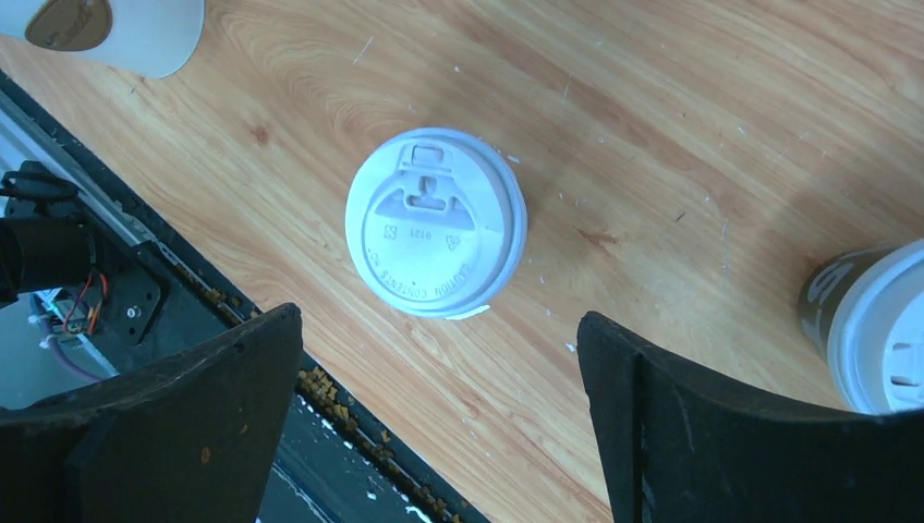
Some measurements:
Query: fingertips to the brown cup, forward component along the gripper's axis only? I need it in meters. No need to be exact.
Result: Something like 0.05m.
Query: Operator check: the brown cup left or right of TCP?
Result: Easy: right.
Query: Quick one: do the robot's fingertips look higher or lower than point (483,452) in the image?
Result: In the image, the robot's fingertips appear higher than point (483,452).
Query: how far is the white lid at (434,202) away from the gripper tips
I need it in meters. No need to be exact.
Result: Around 0.07m to the white lid at (434,202).
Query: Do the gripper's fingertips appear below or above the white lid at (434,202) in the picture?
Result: The gripper's fingertips appear below the white lid at (434,202) in the picture.
